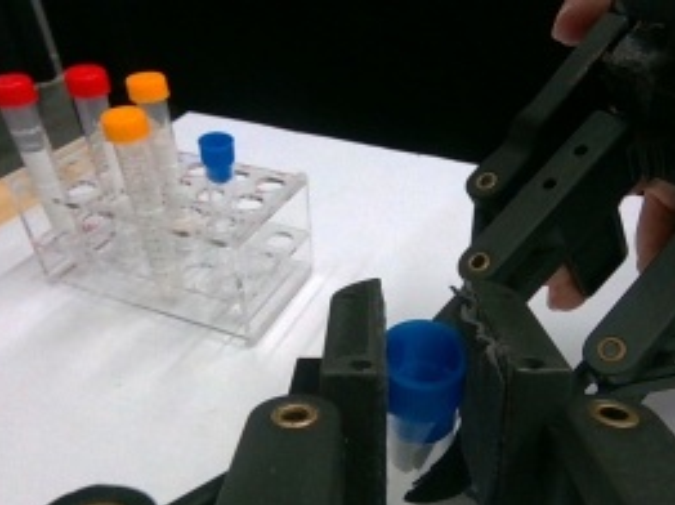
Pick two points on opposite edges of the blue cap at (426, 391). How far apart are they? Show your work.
True size ~ 2.1 cm
Opposite edges: (426, 320), (426, 441)
Size in pixels = 441 - 320 = 121 px
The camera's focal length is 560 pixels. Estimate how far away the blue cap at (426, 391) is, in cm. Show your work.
Depth = focal length * true size / size in pixels = 560 * 2.1 / 121 = 9.7 cm
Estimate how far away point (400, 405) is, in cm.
9.2
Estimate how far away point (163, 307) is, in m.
0.343
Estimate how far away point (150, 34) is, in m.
1.204
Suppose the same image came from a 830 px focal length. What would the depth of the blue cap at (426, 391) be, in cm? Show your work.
Depth = focal length * true size / size in pixels = 830 * 2.1 / 121 = 14.4 cm
